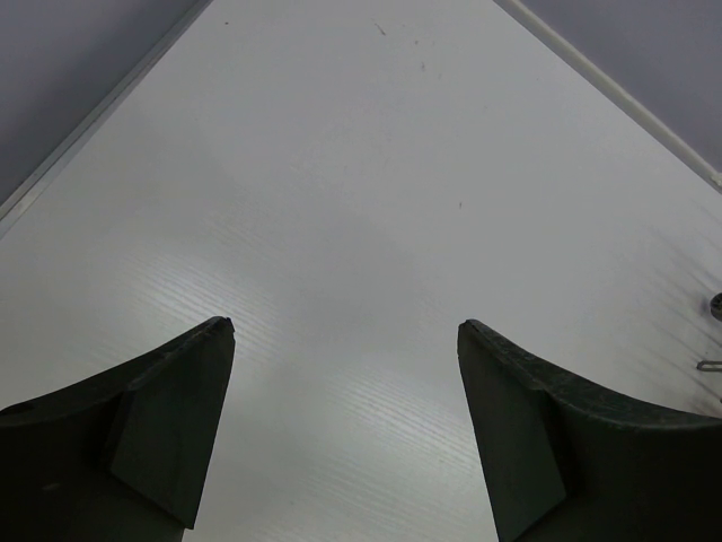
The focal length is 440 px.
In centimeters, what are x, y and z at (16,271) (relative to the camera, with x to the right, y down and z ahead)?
(-23.0, -0.4, 28.8)

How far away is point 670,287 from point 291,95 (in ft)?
1.50

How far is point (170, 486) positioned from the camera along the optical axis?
10.2cm

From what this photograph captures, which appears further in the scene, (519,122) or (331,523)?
(519,122)

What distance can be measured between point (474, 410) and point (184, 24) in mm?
385

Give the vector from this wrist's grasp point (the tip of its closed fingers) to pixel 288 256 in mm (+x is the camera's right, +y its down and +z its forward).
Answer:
(-55, -33, 203)

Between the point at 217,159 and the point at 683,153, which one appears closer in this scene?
the point at 217,159

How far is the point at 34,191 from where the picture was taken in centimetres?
30.3

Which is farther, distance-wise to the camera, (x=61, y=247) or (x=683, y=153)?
(x=683, y=153)

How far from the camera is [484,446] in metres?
0.12

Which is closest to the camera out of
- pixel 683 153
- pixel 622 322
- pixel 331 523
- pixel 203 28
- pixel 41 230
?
pixel 41 230

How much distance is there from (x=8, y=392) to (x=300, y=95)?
1.002ft

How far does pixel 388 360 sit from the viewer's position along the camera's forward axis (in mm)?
364

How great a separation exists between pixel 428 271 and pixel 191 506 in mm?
303

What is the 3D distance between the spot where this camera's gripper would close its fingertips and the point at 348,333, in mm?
209

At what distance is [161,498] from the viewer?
97 mm

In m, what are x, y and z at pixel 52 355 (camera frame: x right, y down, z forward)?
(-0.205, 0.051, 0.286)

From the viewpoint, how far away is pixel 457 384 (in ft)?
1.25

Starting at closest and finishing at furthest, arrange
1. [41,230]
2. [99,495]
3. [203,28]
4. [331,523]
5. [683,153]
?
[99,495] < [41,230] < [331,523] < [203,28] < [683,153]

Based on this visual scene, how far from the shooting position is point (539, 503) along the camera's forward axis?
0.08 metres

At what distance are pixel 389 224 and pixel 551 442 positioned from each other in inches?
12.57

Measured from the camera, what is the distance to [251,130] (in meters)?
0.36

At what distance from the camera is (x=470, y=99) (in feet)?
1.46

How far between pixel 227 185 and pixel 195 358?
0.841 ft

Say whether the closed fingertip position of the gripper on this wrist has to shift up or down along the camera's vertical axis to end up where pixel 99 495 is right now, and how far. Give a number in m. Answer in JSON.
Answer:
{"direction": "down", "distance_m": 0.021}

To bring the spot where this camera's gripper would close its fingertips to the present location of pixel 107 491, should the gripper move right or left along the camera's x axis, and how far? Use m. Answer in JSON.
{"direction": "left", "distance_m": 0.039}

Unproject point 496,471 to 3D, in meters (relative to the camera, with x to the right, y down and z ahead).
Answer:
(0.033, 0.049, 0.111)
